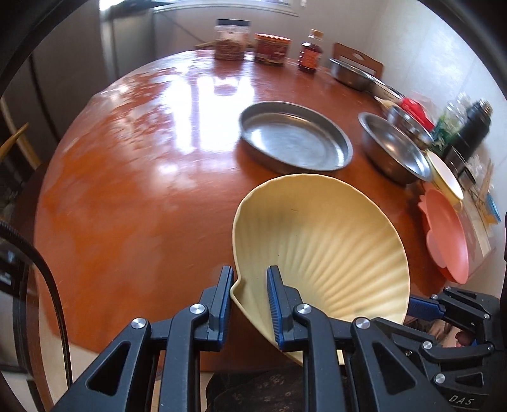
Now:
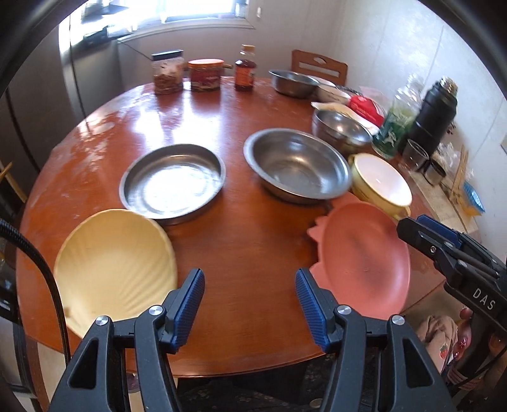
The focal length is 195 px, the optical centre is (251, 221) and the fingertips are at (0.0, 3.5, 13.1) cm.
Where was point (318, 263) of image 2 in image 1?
[430, 231]
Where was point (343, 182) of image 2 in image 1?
[428, 171]
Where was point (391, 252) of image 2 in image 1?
[456, 236]
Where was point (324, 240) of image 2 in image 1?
[428, 213]
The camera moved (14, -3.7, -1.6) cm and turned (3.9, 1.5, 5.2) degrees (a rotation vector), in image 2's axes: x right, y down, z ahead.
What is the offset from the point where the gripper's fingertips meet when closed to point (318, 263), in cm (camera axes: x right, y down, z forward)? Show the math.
Match in image 1: (430, 231)
Lens distortion: too large to triangulate
Depth by eye ≈ 16.8 cm
Right of the camera ≈ 6.1 cm
Down from the camera ≈ 3.9 cm
Offset = (right, down, depth) - fingertips = (6.1, 3.9, 16.8) - (0.0, 3.5, 13.1) = (6.1, 0.4, 3.7) cm
Between the fingers? no
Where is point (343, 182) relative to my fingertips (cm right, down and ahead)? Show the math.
Match in image 1: (428, 171)
Lens distortion: too large to triangulate
Depth by eye ≈ 22.5 cm
Right of the camera ≈ 11.7 cm
Down from the camera ≈ -4.9 cm
Offset = (right, down, depth) - fingertips = (11.7, -4.9, 22.5) - (0.0, 3.5, 13.1) = (11.7, -8.4, 9.4) cm
Between the fingers? no
